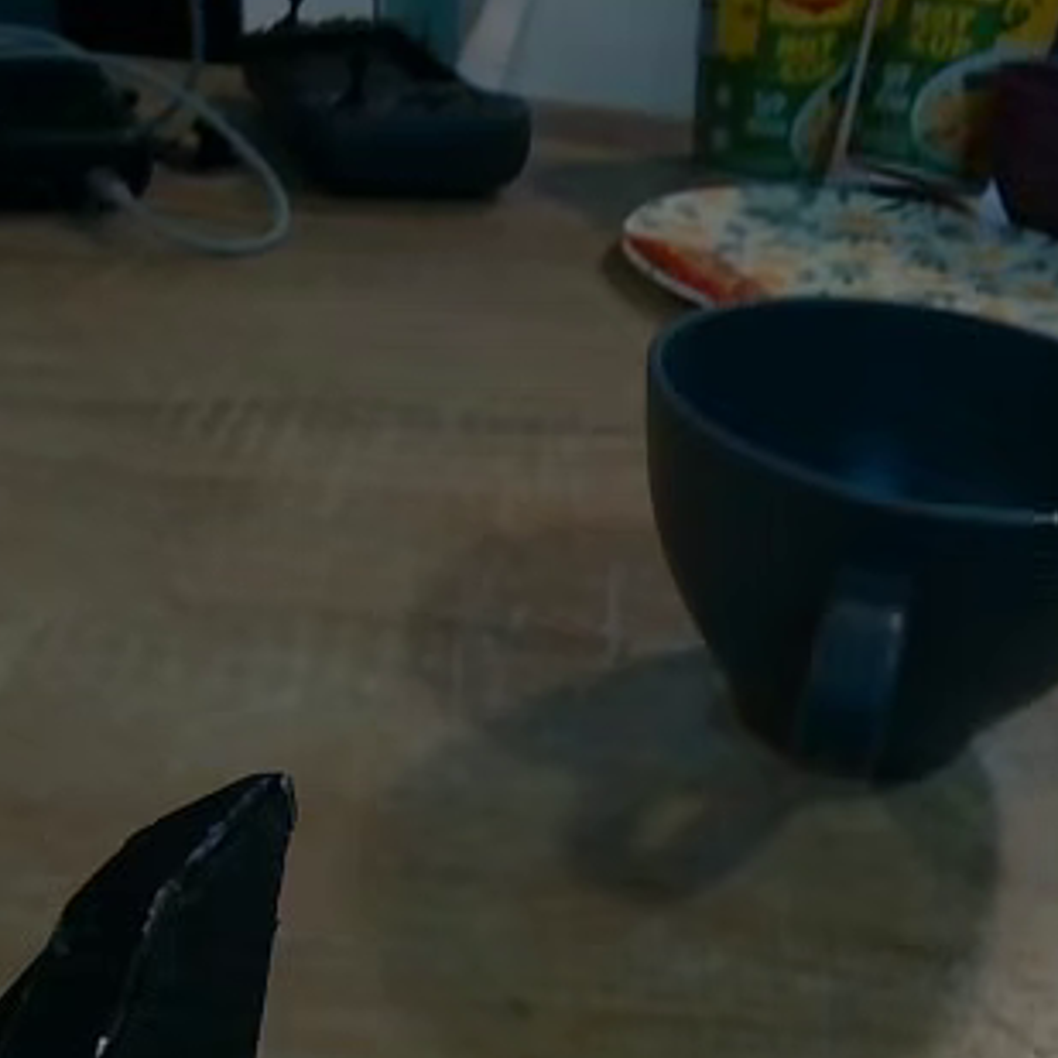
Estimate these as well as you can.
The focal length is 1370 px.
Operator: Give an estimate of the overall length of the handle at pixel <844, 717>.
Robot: Approximately 28 millimetres
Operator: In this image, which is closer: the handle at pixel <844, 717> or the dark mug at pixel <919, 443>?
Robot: The handle
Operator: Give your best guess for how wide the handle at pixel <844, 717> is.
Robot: Approximately 12 millimetres
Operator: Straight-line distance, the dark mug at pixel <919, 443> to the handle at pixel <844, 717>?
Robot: Approximately 110 millimetres
